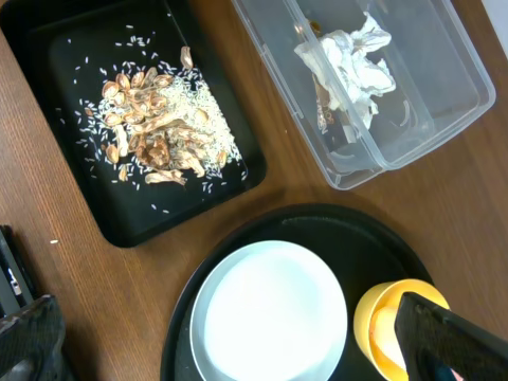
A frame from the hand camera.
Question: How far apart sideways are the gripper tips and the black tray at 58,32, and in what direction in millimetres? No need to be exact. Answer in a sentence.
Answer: The side-to-side move that centers the gripper on the black tray at 58,32 is 190 mm left.

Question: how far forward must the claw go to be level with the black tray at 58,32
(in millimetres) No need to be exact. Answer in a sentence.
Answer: The gripper's remaining advance to be level with the black tray at 58,32 is 339 mm.

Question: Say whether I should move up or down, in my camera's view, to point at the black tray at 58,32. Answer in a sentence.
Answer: The gripper, to aim squarely at the black tray at 58,32, must move in the image up.

